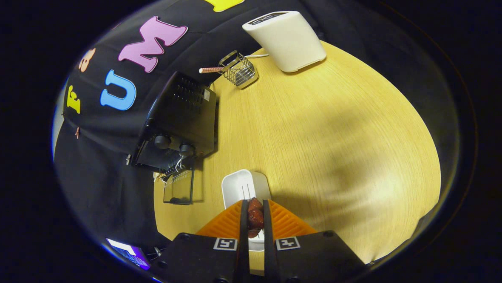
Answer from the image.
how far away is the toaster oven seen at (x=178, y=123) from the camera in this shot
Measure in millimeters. 284 mm
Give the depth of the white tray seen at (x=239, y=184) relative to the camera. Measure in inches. 9.8 in
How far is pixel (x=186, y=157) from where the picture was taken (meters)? 0.348 m
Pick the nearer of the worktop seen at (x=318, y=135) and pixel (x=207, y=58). The worktop seen at (x=318, y=135)
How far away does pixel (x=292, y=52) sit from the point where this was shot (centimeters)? 21.3 cm
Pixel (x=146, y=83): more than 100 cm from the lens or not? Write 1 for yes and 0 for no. 0
